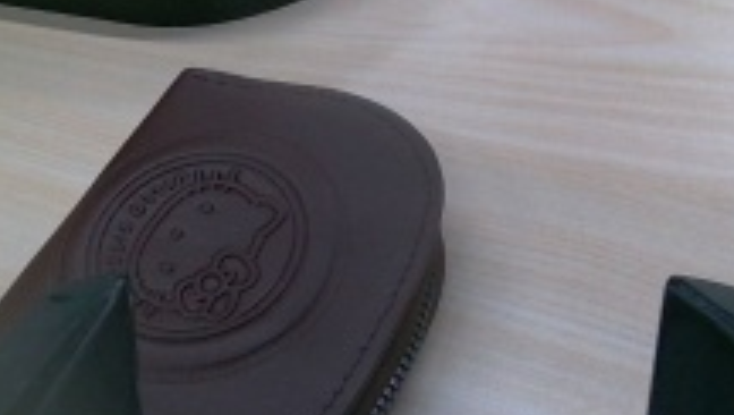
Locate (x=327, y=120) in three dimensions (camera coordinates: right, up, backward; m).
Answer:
(-0.009, 0.020, -0.174)

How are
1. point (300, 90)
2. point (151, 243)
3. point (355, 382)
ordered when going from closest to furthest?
point (355, 382) < point (151, 243) < point (300, 90)

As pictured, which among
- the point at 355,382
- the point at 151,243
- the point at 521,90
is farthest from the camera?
the point at 521,90

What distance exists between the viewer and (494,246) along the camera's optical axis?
17.9 centimetres

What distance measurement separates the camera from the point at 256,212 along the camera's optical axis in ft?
0.526

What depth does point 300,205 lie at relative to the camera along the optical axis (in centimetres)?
16.0

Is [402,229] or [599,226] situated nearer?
[402,229]

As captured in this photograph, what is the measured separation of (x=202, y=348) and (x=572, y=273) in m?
0.086

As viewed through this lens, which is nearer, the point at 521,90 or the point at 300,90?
the point at 300,90

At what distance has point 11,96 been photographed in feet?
0.808

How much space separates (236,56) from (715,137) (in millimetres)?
141

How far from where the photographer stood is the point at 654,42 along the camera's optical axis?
0.213 m

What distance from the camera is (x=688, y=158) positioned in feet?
0.611

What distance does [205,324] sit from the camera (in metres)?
0.144

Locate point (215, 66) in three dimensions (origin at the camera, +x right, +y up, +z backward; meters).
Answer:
(-0.049, 0.045, -0.238)

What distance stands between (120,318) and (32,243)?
0.132m

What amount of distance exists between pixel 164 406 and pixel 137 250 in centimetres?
3.9

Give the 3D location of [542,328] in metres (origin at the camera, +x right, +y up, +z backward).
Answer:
(0.038, -0.027, -0.164)

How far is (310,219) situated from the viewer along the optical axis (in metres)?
0.157

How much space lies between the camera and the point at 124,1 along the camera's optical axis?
0.253 metres

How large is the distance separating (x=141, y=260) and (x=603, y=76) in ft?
0.434

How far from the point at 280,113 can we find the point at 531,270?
70 mm

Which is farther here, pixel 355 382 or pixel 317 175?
pixel 317 175
